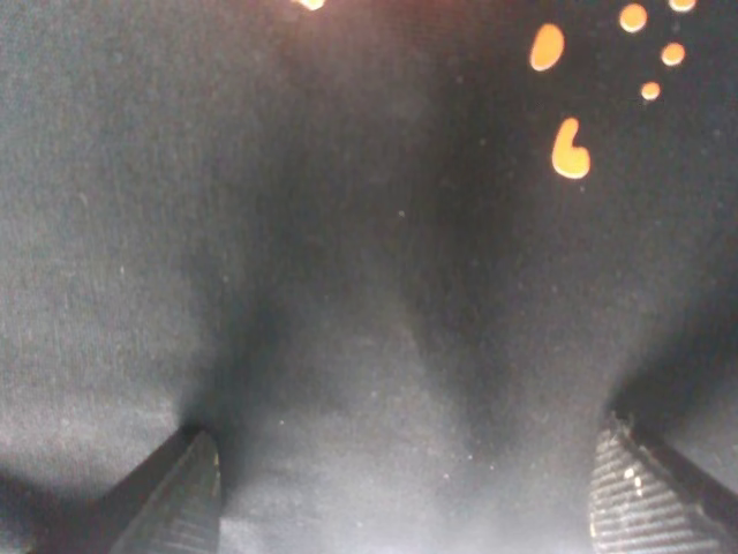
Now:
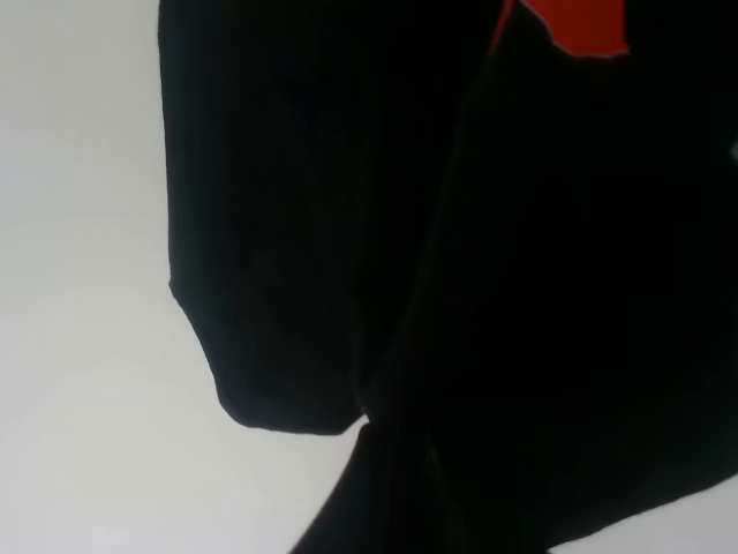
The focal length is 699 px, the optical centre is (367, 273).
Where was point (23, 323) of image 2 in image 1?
out of view
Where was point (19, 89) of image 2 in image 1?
out of view
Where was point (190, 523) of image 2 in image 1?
out of view
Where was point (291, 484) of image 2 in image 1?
out of view
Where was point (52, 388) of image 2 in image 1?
out of view
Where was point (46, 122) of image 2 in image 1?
out of view
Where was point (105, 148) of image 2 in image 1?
out of view
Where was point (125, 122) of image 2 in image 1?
out of view
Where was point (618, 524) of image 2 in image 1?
out of view
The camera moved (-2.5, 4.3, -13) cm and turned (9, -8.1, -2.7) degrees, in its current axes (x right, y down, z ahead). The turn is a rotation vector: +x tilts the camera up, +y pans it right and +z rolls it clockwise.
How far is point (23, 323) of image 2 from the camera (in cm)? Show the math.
Same point in image 1: out of view, so can't triangulate
Depth ≈ 27.7 cm
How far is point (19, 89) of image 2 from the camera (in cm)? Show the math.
Same point in image 1: out of view, so can't triangulate
Depth ≈ 24.8 cm
